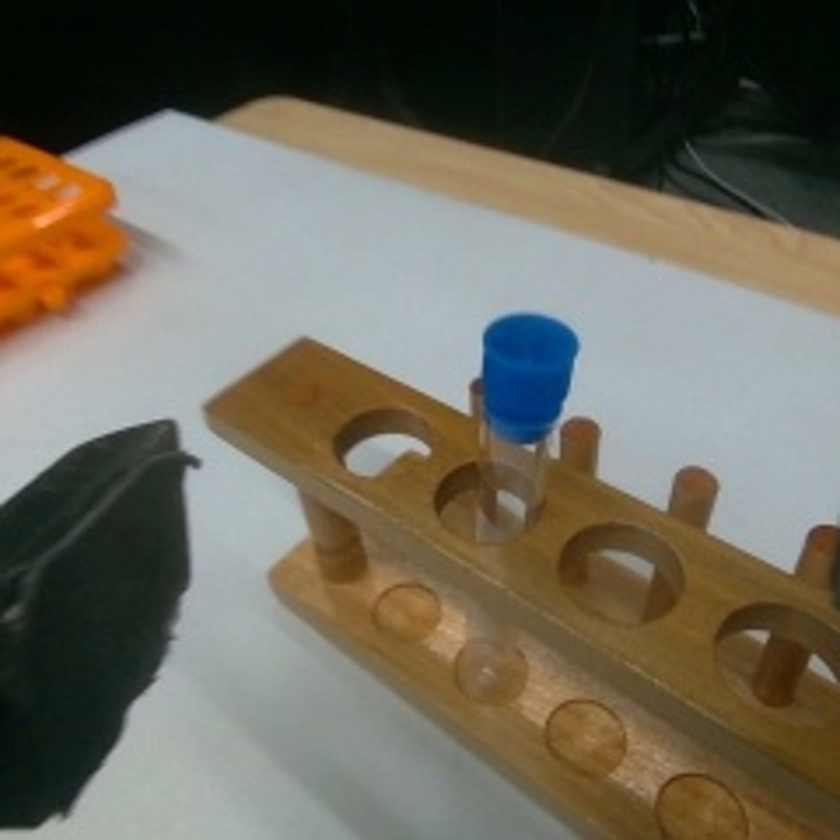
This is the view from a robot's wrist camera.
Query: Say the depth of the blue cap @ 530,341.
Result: about 5.1 inches
